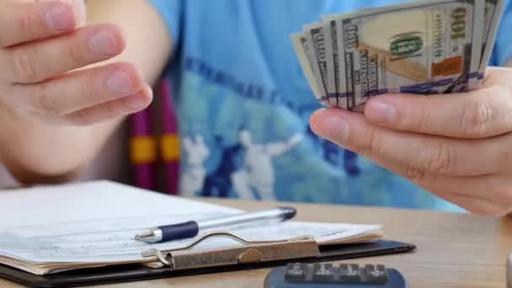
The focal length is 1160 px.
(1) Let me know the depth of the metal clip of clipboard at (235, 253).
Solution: 0.789m
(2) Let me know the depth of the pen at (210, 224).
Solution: 0.878m
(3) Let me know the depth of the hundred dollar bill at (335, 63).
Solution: 0.808m
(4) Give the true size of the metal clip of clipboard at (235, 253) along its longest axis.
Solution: 0.120m
